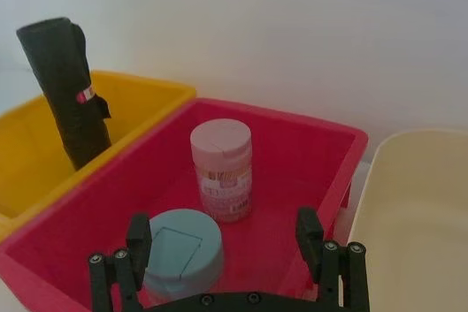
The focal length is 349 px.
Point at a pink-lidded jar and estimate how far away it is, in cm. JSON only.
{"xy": [223, 166], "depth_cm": 26.7}
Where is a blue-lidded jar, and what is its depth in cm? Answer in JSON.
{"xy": [184, 251], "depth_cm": 18.4}
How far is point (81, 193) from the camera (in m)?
0.256
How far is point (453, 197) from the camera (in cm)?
28.8
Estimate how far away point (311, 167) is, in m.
0.323
